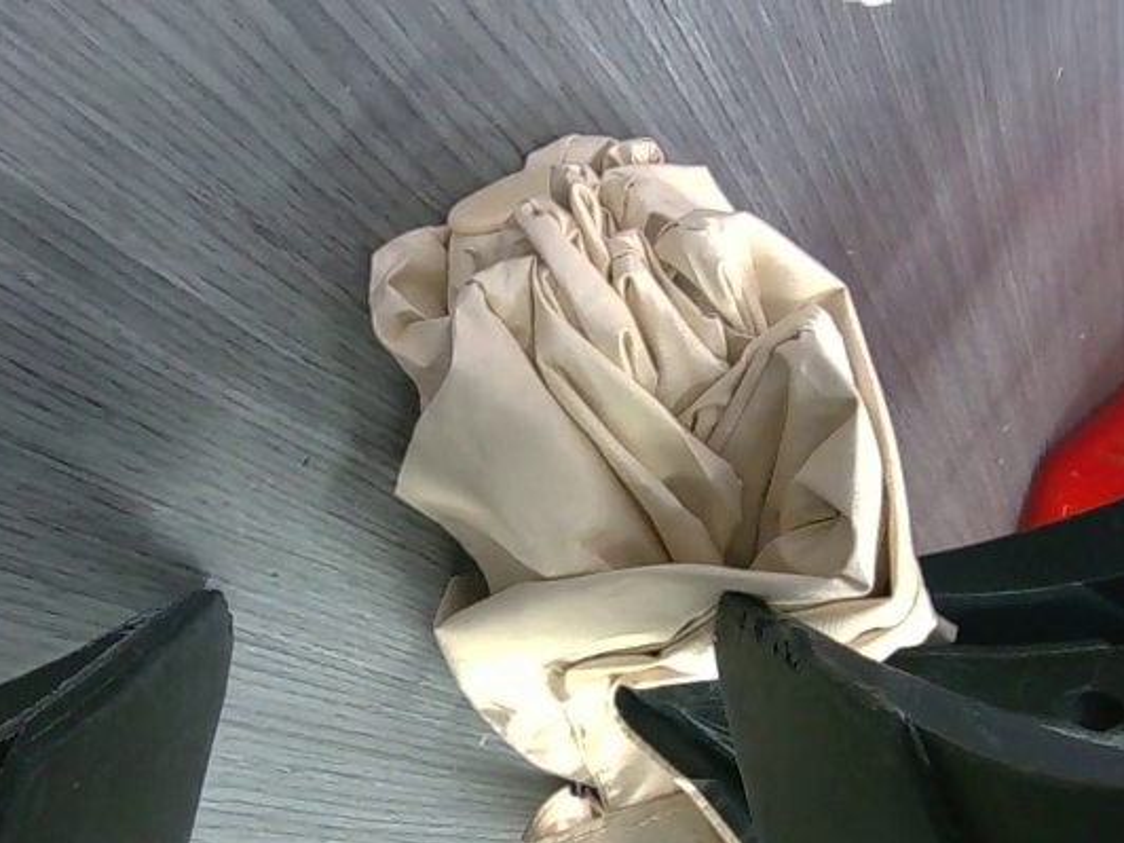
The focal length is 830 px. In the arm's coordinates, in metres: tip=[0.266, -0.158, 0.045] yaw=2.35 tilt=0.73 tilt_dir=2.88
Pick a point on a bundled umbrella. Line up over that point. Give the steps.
Bundled umbrella: at (651, 432)
Where the gripper would land: (469, 609)
Offset right in the image ~ 0.024 m
Offset up in the image ~ 0.034 m
Image right, in the arm's axes = (cos(yaw), sin(yaw)) = (cos(2.35), sin(2.35)) = (-0.703, 0.711)
Image up, in the arm's axes = (-sin(yaw), cos(yaw)) = (-0.711, -0.703)
Move = offset right * image right + offset up * image up = 0.024 * (-0.703, 0.711) + 0.034 * (-0.711, -0.703) = (-0.041, -0.007) m
Target = tip + move = (0.266, -0.158) + (-0.041, -0.007) = (0.225, -0.165) m
Distance to move = sqrt((-0.041)**2 + (-0.007)**2) = 0.042 m
Lined up to begin with (within 0.02 m)? 0.042 >= 0.02, so no
